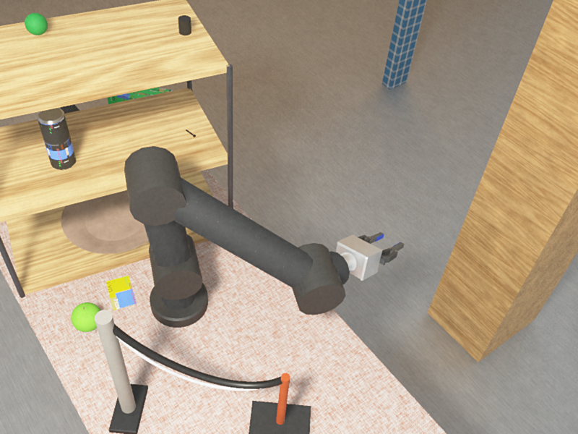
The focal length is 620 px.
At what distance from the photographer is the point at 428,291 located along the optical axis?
7.694ft

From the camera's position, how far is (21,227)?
154.6 centimetres

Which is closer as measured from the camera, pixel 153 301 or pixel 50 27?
pixel 50 27

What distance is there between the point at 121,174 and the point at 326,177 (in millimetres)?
1477

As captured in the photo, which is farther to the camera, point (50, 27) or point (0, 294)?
point (0, 294)

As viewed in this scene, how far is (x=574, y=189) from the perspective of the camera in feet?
5.030

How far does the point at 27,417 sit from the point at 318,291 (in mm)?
1212

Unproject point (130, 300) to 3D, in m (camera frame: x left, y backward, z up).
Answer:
(0.365, -1.438, -0.192)

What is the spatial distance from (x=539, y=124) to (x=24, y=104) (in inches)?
45.97

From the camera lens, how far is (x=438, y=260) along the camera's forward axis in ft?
8.040

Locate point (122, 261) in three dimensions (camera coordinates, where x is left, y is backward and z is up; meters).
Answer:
(0.399, -1.495, -0.106)

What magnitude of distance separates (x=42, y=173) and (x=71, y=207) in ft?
0.837

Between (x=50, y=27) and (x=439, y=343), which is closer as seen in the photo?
(x=50, y=27)

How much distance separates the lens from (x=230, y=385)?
114.4 centimetres

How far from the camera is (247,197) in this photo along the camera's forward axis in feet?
8.580

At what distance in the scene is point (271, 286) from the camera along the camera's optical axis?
1490mm

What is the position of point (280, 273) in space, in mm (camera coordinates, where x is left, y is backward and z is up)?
(16, -1215, -109)

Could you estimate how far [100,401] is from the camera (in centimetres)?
127.1

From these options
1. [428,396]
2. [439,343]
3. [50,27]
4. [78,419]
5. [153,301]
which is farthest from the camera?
[439,343]

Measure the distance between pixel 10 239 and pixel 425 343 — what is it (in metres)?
1.394

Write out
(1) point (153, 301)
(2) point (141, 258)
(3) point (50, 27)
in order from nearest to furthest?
(3) point (50, 27) < (1) point (153, 301) < (2) point (141, 258)

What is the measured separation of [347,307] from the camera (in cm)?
227.1

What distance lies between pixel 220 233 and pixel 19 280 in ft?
1.755
